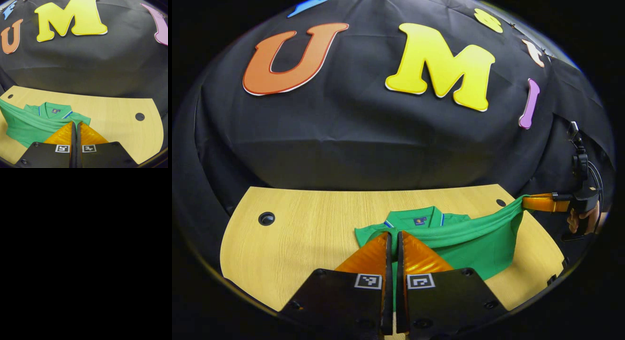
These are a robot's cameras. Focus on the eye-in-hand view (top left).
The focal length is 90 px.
* **the collar located at (54, 110) z distance from camera:** 15 inches
* **Distance (the table located at (117, 114), the collar located at (54, 110)):** 12 inches
* **3D distance between the surface at (116, 110) and the surface at (135, 128):** 6 inches
